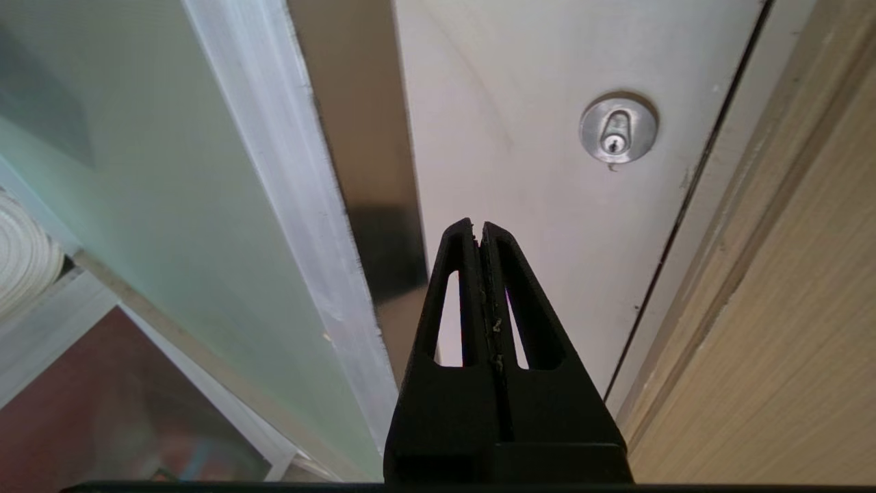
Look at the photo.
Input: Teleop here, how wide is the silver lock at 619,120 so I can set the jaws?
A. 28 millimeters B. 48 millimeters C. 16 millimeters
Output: B.
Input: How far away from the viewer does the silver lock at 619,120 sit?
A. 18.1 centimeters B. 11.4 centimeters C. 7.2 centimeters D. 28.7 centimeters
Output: D.
